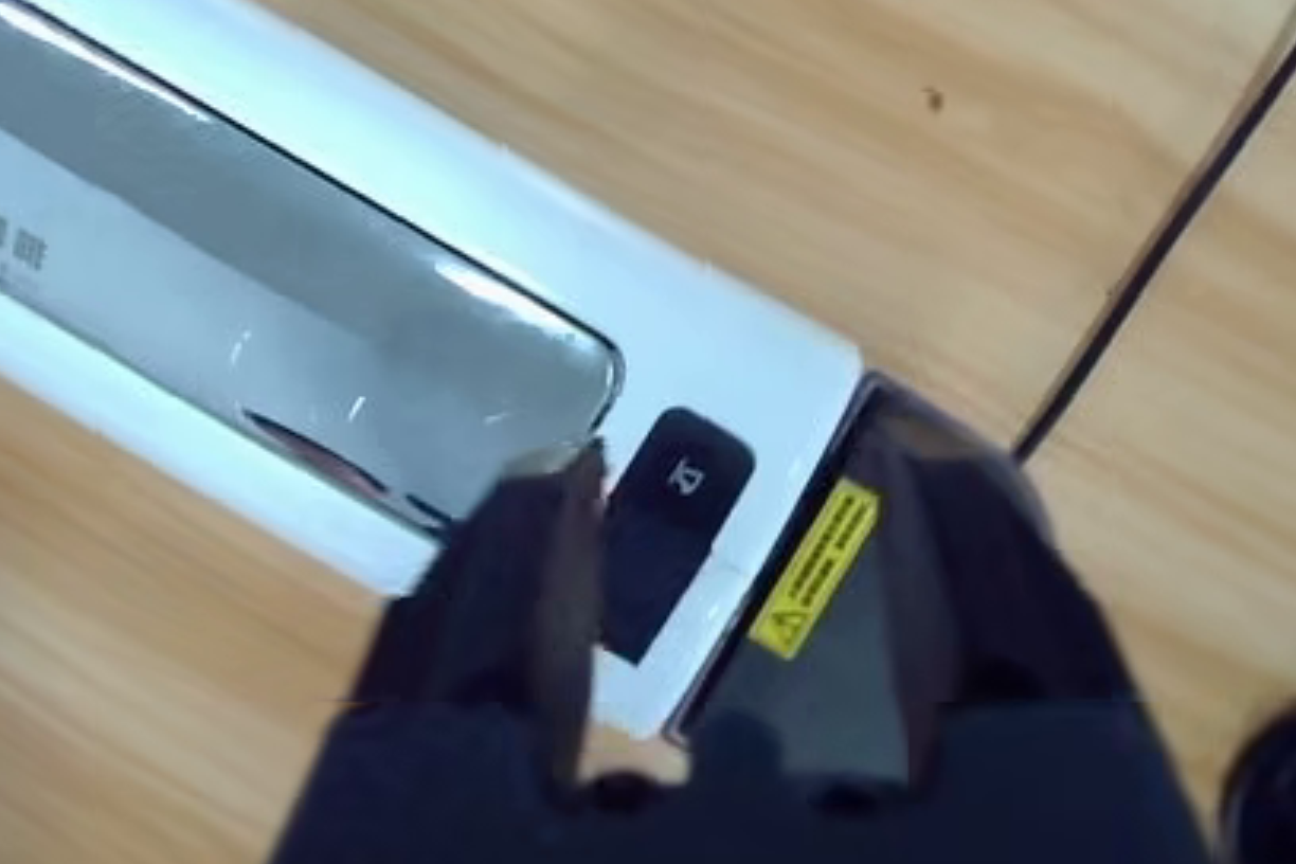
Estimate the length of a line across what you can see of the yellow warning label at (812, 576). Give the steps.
Actual size ~ 4.4 cm
Opposite edges: (770, 647), (863, 491)
Apparent size = sqrt((863 - 770)**2 + (647 - 491)**2) = 182 px
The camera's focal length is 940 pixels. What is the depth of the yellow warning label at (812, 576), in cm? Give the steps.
Depth = focal length * actual size / apparent size = 940 * 4.4 / 182 = 22.7 cm
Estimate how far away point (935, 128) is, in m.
0.39
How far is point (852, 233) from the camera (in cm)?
39.0
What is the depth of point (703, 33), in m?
0.39
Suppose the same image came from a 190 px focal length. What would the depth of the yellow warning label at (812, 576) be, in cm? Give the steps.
Depth = focal length * actual size / apparent size = 190 * 4.4 / 182 = 4.6 cm
